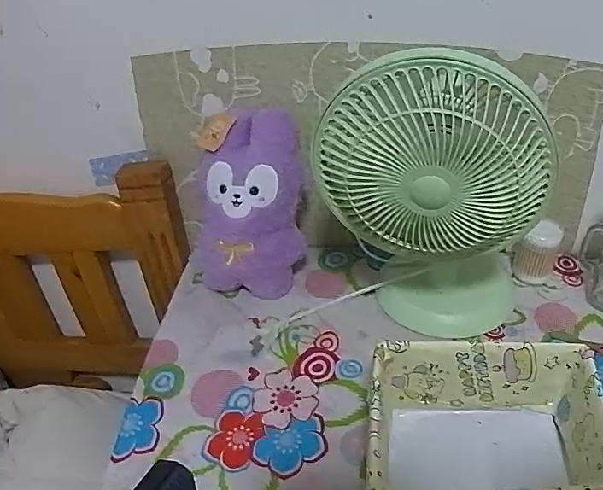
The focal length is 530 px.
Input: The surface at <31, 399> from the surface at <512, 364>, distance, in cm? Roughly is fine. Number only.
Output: 62
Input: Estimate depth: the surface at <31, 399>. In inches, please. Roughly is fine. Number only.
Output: 25
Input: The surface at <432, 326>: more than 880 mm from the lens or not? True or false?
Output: False.
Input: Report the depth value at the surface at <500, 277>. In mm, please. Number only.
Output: 622
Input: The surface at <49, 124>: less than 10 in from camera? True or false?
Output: False.
